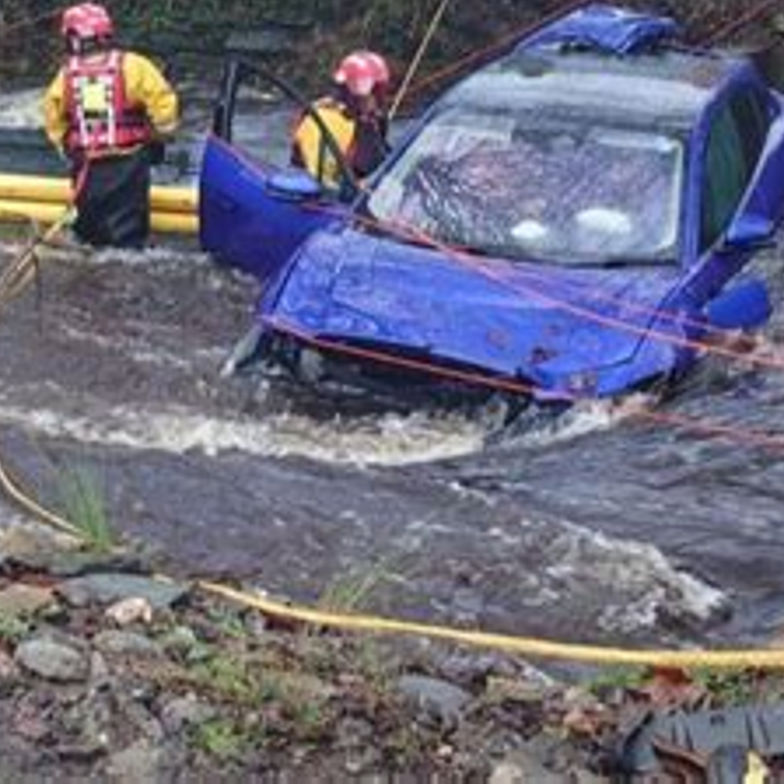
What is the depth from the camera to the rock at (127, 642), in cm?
447.7
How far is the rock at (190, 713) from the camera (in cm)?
413.5
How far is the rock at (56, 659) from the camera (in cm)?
427.0
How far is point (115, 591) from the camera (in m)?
4.953
